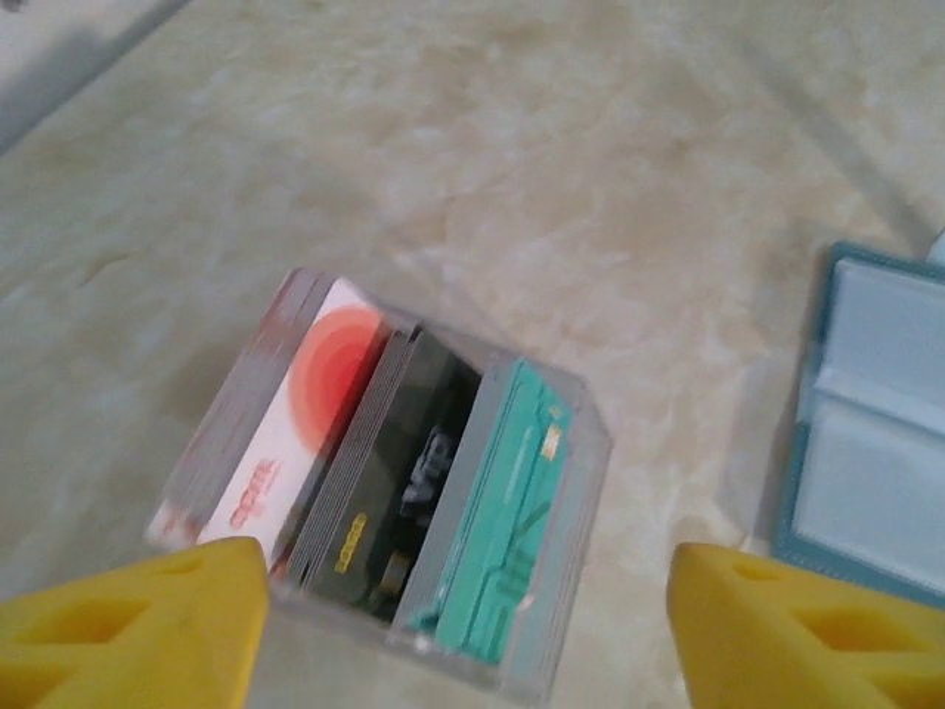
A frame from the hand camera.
Rotate this picture by 180°. Which side is the teal-green card @ 510,510 on relative to the whitish-red card @ 288,429, left or right?
left
Suppose a bug flipped the camera feed horizontally. Would the teal-green card @ 510,510 then show up to the right or left of the whitish-red card @ 288,429?
left
